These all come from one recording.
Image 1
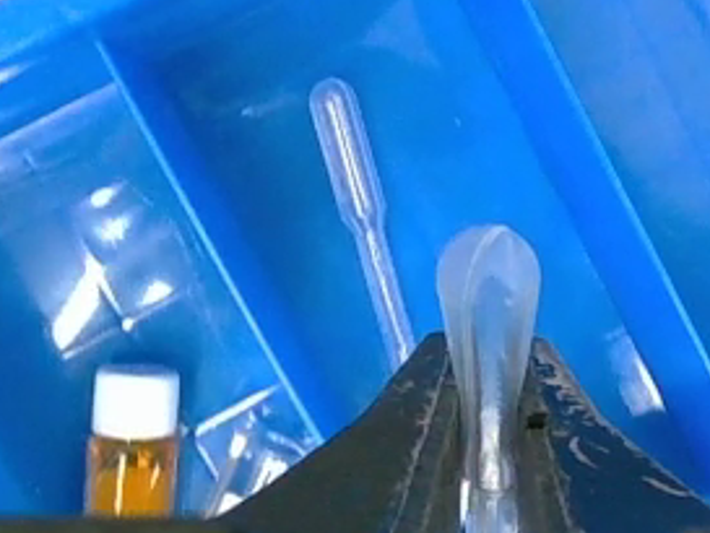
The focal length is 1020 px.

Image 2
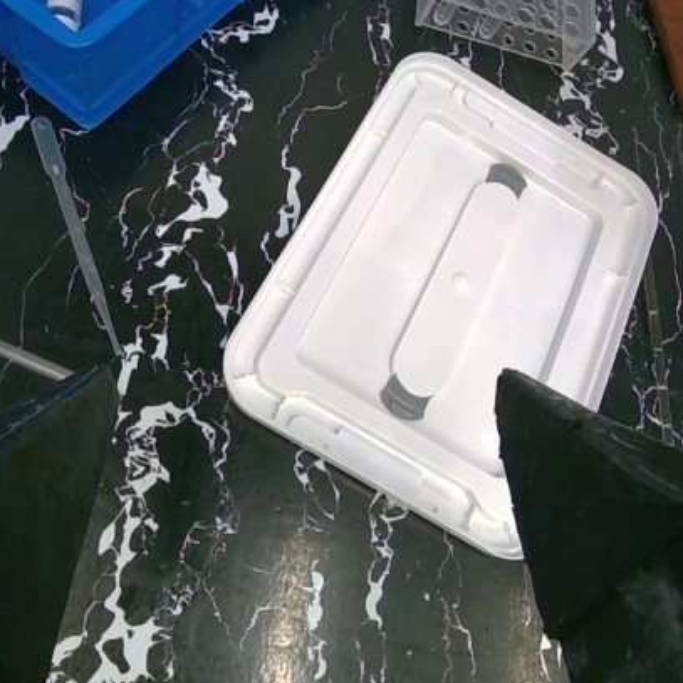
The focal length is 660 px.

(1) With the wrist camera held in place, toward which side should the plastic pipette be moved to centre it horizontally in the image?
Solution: right
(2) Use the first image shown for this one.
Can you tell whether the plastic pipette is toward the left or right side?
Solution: right
